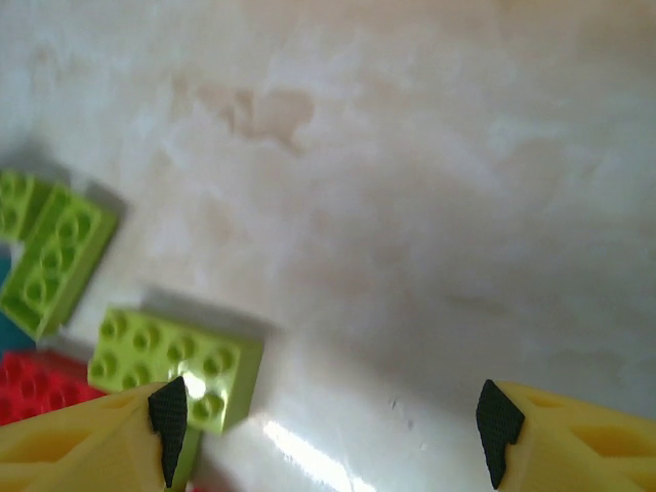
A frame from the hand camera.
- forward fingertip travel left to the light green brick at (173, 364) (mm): 49
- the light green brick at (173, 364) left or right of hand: left
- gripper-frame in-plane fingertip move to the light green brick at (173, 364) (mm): left 59, down 32
